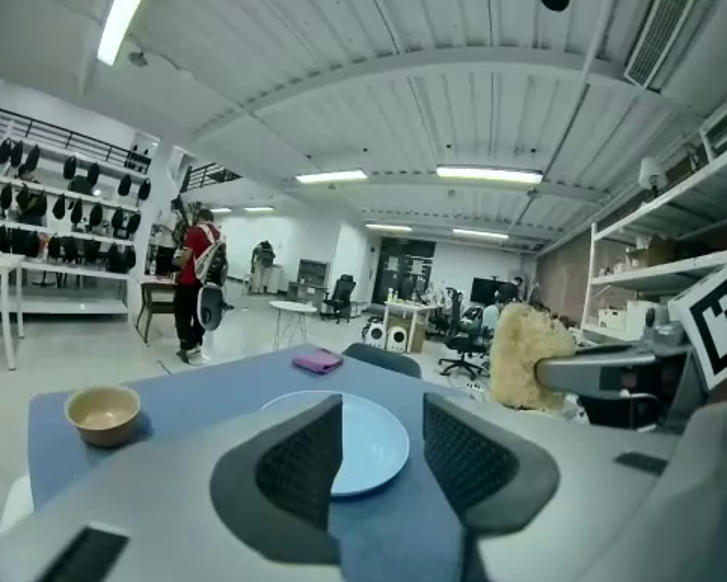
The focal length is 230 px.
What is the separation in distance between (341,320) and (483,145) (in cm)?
418.6

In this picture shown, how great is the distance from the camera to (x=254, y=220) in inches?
204.25

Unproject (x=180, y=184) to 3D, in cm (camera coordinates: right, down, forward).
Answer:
(-587.4, -328.8, 584.0)

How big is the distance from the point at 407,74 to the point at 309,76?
96.2 cm

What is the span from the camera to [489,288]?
430.1 centimetres

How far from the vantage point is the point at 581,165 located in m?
1.774

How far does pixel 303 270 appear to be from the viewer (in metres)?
4.964

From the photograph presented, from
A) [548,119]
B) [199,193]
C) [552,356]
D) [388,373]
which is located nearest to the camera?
[552,356]

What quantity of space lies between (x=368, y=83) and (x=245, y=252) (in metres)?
4.829

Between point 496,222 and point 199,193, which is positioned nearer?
point 496,222

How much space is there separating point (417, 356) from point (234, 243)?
4976 millimetres

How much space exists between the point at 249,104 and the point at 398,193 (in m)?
2.850

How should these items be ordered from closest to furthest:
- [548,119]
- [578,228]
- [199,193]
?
1. [548,119]
2. [578,228]
3. [199,193]

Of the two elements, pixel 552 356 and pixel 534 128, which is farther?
pixel 534 128

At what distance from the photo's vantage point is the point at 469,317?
298.7 cm

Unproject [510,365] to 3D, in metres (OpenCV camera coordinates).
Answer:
(0.134, 0.070, 0.182)

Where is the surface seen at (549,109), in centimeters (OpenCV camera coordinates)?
(160.5, -159.0, 128.6)

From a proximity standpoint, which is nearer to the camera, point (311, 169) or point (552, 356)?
point (552, 356)

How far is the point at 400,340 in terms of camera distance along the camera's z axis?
11.436 feet

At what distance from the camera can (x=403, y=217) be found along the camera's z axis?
15.468 feet

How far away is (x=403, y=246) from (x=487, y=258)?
180.3 centimetres

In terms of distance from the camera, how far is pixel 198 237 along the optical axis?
1840mm

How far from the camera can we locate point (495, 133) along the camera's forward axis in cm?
187.5
